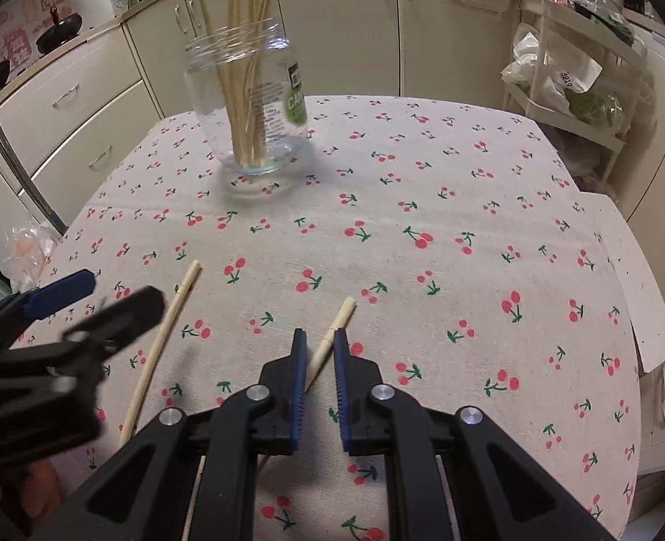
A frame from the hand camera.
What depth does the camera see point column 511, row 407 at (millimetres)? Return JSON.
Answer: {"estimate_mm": 100}
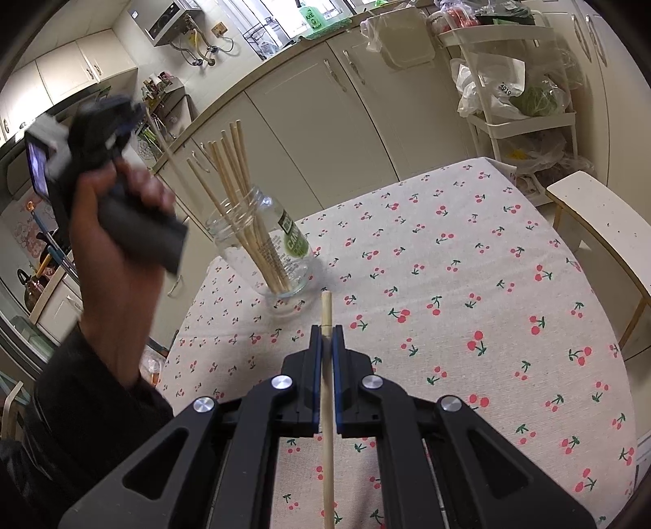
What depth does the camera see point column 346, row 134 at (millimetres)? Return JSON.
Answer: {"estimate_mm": 843}
